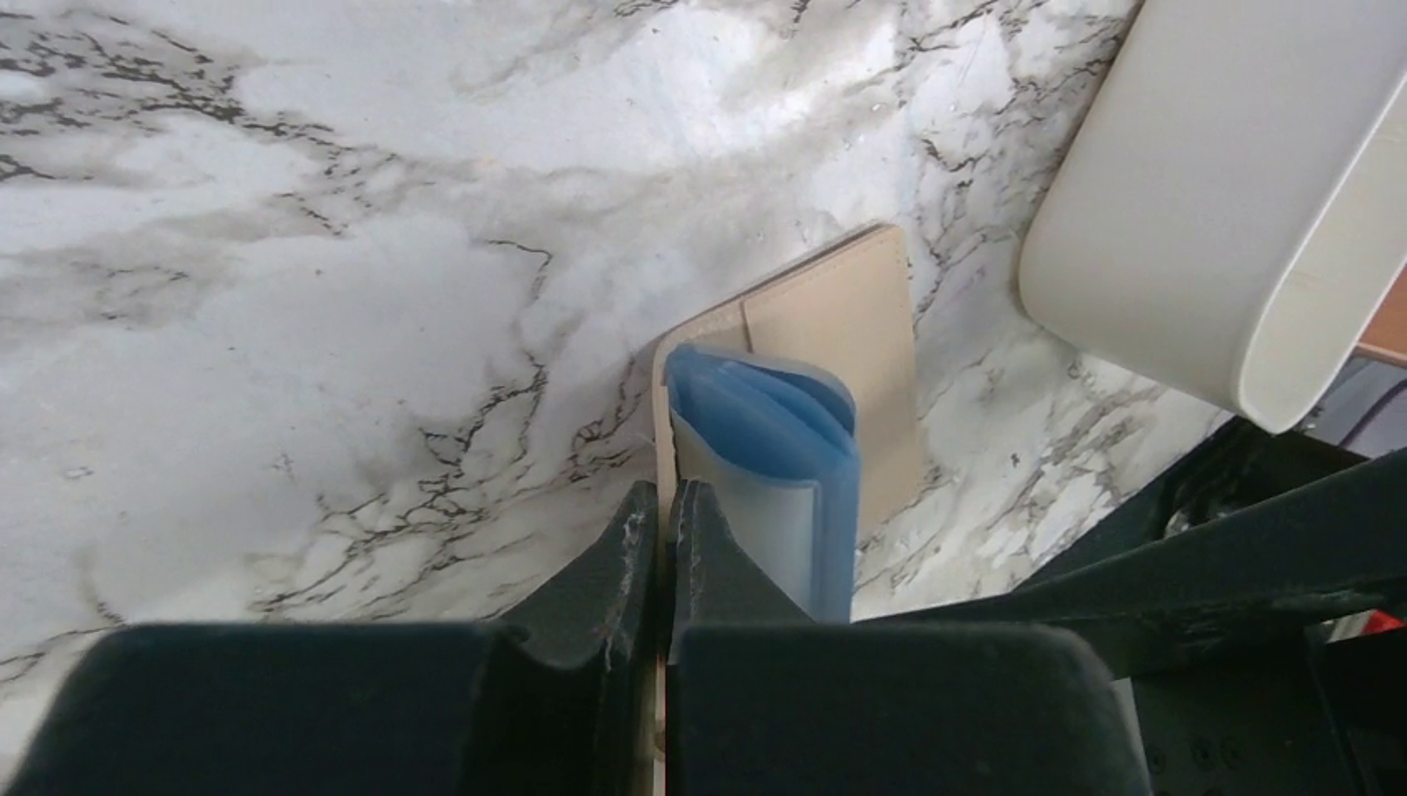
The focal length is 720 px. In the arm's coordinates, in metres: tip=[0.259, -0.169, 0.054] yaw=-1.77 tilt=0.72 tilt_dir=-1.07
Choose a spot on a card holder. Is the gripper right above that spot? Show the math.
Card holder: pixel (847, 324)
Where the gripper would land: (587, 423)
Offset right in the image ≈ 0.083 m
Offset up in the image ≈ 0.012 m
Image right, in the arm's axes = (cos(yaw), sin(yaw)) = (cos(-1.77), sin(-1.77)) = (-0.198, -0.980)
Image up, in the arm's axes = (-sin(yaw), cos(yaw)) = (0.980, -0.198)
Move = offset right · image right + offset up · image up = 0.083 · (-0.198, -0.980) + 0.012 · (0.980, -0.198) = (-0.005, -0.084) m
Goal = tip + move = (0.259, -0.169) + (-0.005, -0.084) = (0.254, -0.253) m
Length of the move = √((-0.005)² + (-0.084)²) = 0.084 m
Lined up (within 0.02 m)? 0.084 ≥ 0.02, so no
